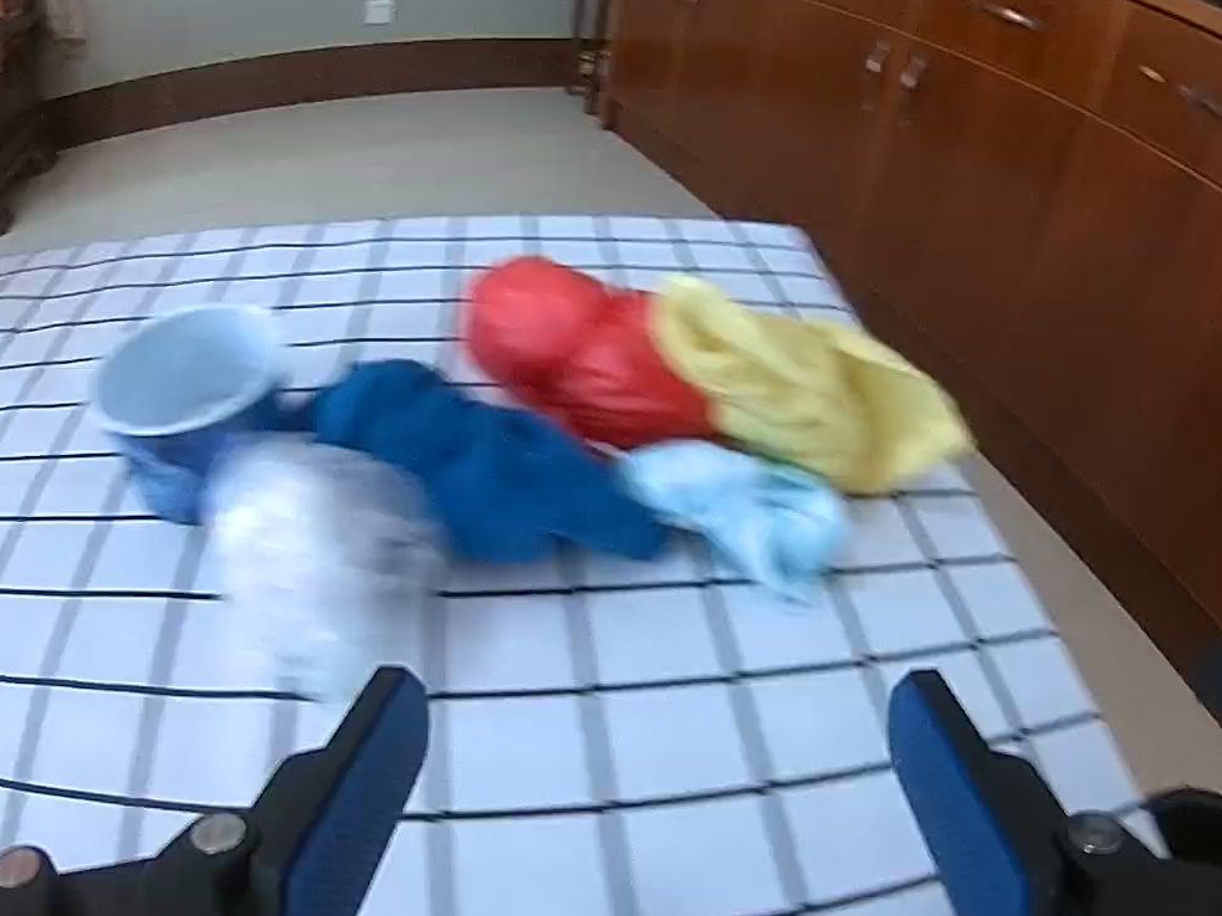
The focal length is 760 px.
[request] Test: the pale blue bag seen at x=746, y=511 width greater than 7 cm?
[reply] No.
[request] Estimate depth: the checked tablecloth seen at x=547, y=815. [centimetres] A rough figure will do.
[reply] Around 19 cm.
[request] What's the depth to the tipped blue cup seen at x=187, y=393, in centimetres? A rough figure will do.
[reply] Around 27 cm.
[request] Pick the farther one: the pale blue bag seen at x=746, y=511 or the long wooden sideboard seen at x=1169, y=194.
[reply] The long wooden sideboard.
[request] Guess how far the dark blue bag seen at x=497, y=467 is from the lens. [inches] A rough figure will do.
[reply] Around 9 in.
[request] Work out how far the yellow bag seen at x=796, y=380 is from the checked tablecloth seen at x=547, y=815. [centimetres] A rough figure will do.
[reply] Around 16 cm.
